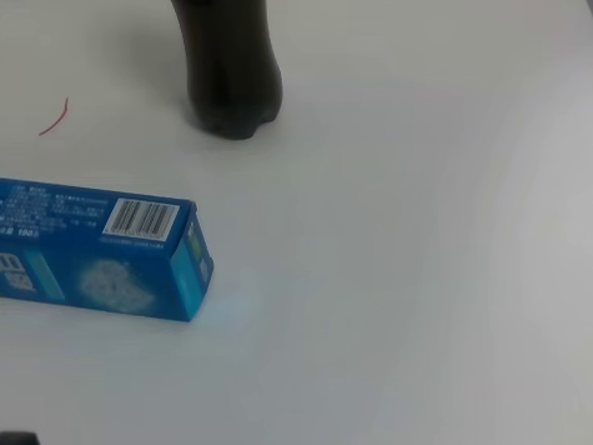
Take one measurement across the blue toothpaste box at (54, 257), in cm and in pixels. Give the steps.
Physical size ≈ 6.8 cm
Endpoints: (49, 301), (63, 185)
Apparent size = √((63 - 49)² + (301 - 185)²) = 117 px
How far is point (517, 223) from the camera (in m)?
0.46
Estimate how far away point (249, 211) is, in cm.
47.5
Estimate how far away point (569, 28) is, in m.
0.56
